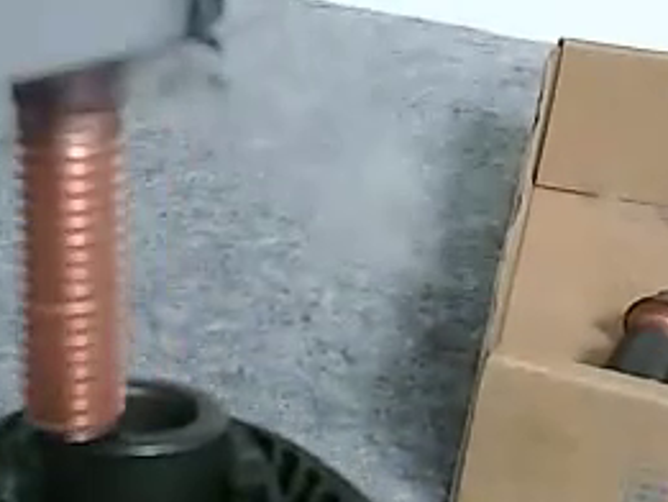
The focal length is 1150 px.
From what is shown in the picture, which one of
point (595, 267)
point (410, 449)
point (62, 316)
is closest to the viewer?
point (62, 316)

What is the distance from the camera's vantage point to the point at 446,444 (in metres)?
0.285

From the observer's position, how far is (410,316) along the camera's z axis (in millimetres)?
322

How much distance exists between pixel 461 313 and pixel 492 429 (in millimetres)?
85

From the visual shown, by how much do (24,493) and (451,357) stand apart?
21.2cm

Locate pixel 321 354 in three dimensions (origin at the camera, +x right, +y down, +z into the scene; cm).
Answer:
(-0.3, 2.7, 30.6)

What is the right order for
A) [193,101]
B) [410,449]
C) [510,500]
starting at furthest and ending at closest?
[193,101]
[410,449]
[510,500]

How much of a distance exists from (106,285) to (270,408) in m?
0.194

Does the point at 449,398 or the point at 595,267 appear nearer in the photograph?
the point at 449,398

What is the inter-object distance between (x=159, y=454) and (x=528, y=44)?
0.375 m

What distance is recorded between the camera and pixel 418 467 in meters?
0.278

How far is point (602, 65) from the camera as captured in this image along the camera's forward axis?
348mm

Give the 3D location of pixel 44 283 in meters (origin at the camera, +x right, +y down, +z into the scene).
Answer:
(-0.025, 0.003, 0.097)

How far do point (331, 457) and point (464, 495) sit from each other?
0.119ft

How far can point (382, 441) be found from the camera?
0.284m

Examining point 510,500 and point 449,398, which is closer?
point 510,500

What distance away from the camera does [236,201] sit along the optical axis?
1.181 ft

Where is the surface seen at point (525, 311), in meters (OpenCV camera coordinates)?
(0.052, 0.016, 0.325)

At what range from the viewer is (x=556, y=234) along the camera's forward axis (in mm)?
355

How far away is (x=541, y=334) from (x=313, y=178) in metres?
0.095

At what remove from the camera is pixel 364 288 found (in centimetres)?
33.0

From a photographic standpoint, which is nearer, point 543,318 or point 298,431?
point 298,431

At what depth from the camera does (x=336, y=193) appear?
36.8 centimetres
